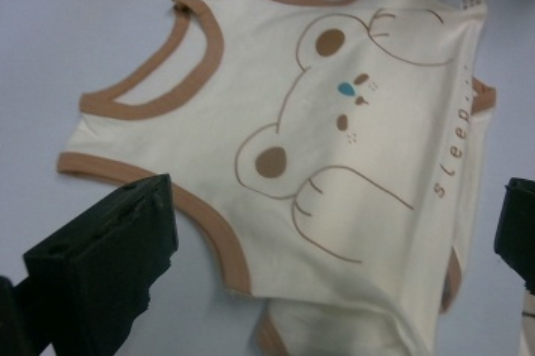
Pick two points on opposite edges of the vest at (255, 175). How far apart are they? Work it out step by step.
Actual size ≈ 25.3 cm
Edges: (77, 175), (478, 175)
Apparent size = 478 - 77 = 401 px
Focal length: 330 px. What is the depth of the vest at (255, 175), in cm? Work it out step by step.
Distance = focal length * actual size / apparent size = 330 * 25.3 / 401 = 20.8 cm
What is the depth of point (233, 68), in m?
0.24
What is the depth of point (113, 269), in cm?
6.5
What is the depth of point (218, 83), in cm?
23.5
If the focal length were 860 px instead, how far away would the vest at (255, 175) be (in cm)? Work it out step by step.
Distance = focal length * actual size / apparent size = 860 * 25.3 / 401 = 54.3 cm
